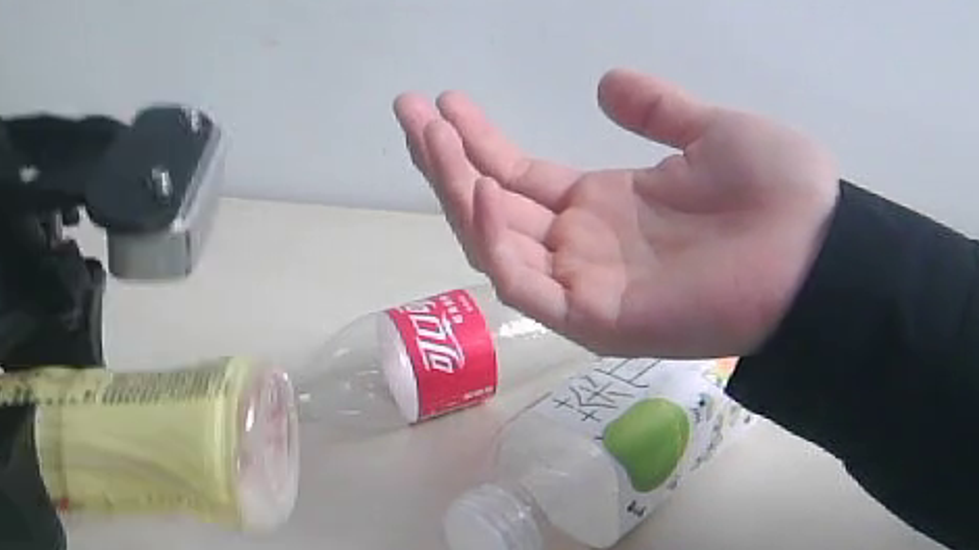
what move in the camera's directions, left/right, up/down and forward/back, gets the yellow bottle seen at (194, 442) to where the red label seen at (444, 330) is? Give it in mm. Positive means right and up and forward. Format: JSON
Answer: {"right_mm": 80, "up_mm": 47, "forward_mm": 212}
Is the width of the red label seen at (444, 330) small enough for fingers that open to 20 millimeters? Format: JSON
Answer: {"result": false}
